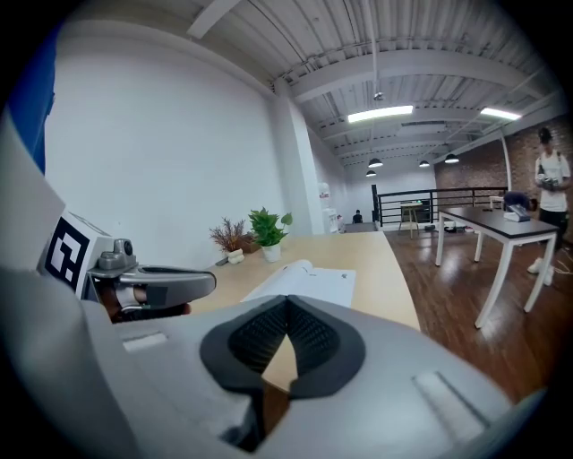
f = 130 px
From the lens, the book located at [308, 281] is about 453 mm away.
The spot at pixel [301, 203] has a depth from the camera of 1662 mm.
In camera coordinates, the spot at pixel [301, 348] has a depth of 81 mm.
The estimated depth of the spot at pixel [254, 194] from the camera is 1206 mm.
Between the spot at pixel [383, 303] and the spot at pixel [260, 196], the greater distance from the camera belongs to the spot at pixel [260, 196].
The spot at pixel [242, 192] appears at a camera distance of 1078 mm.
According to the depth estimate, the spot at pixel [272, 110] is 1509 mm from the camera.
